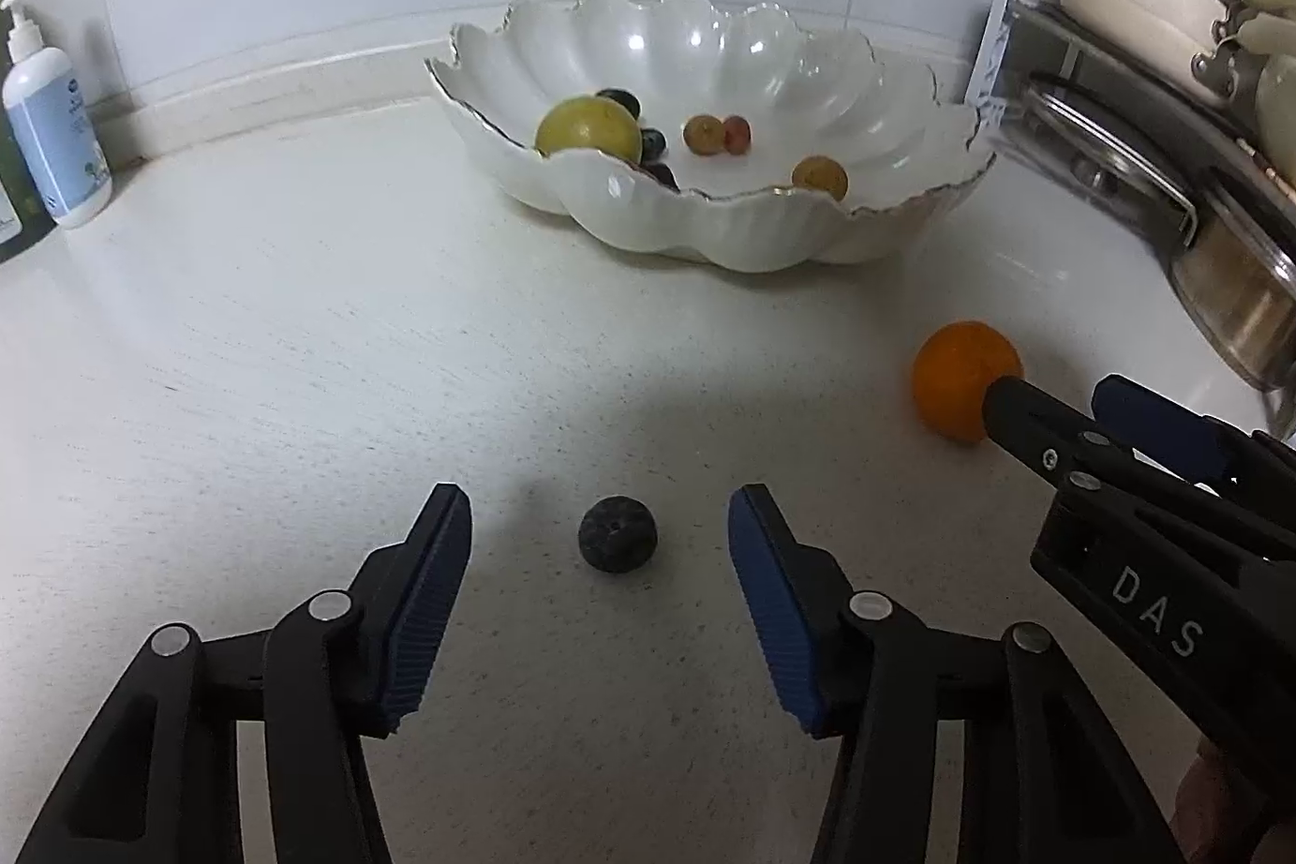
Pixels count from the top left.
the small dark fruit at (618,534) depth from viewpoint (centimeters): 15
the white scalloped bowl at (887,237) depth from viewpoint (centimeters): 20
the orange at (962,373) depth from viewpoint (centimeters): 17
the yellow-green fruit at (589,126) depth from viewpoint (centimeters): 23
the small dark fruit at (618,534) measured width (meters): 0.02
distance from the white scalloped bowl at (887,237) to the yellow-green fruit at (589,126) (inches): 5
